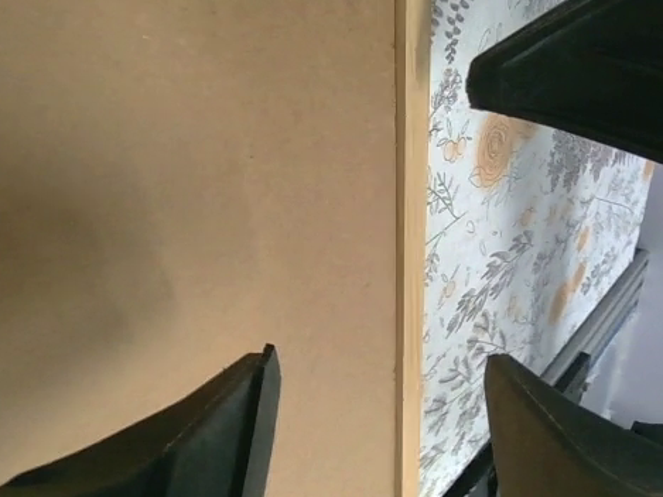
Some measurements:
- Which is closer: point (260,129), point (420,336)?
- Point (260,129)
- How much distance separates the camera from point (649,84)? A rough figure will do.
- Approximately 18 centimetres
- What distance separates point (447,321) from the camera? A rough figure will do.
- Approximately 32 centimetres
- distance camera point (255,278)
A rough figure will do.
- Approximately 19 centimetres
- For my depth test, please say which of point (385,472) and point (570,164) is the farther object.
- Point (570,164)
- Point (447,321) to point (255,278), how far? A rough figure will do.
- Approximately 16 centimetres
